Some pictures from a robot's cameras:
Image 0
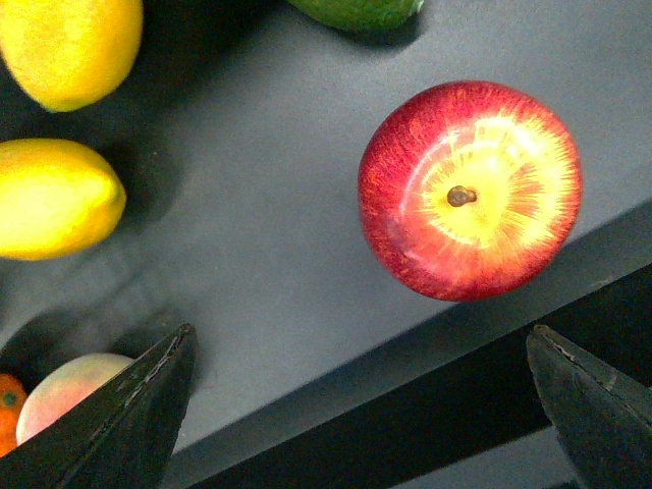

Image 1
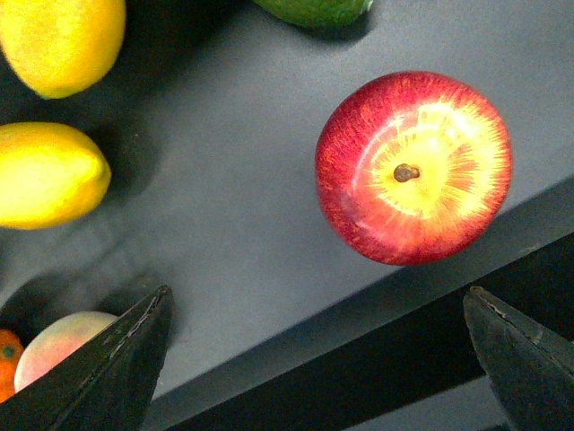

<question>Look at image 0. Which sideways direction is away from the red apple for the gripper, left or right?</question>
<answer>left</answer>
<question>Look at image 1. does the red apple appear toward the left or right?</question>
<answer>right</answer>
